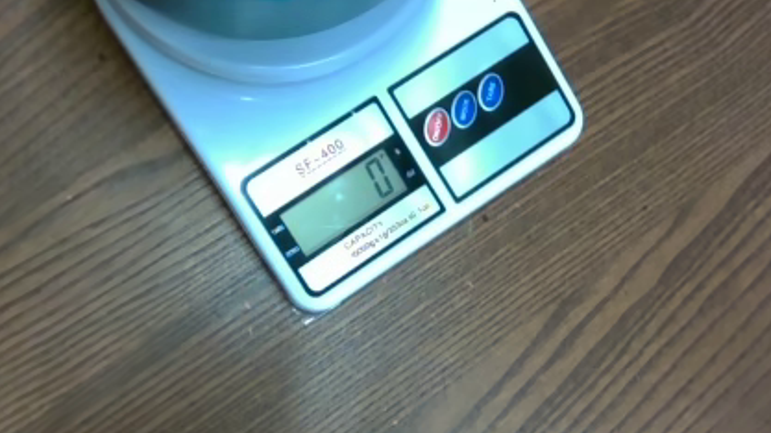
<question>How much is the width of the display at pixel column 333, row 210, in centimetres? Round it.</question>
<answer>2 cm.</answer>
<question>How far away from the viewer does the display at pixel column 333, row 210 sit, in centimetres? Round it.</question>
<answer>24 cm.</answer>
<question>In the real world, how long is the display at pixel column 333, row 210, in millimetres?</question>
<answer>51 mm.</answer>
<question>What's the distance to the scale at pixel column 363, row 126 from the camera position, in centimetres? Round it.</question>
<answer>25 cm.</answer>
